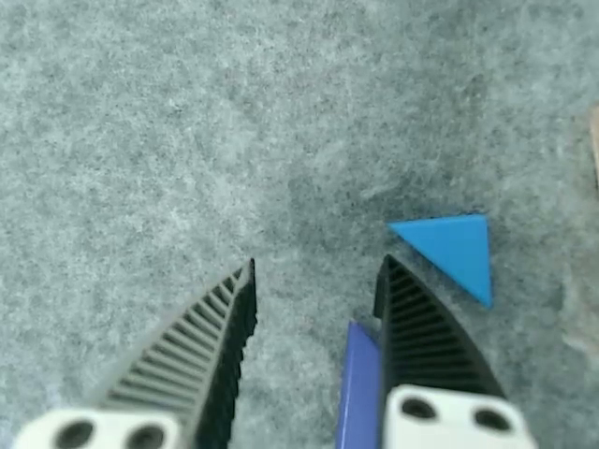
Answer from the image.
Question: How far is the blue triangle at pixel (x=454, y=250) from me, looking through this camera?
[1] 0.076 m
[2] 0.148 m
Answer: [2] 0.148 m

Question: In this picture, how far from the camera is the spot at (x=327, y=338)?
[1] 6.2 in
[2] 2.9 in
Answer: [1] 6.2 in

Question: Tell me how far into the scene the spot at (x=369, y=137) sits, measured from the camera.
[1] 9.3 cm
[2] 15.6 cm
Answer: [2] 15.6 cm

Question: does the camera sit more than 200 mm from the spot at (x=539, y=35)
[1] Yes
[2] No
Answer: [2] No

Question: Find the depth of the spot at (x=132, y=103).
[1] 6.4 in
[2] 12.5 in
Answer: [1] 6.4 in

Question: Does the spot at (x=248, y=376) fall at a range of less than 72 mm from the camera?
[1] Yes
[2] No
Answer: [2] No

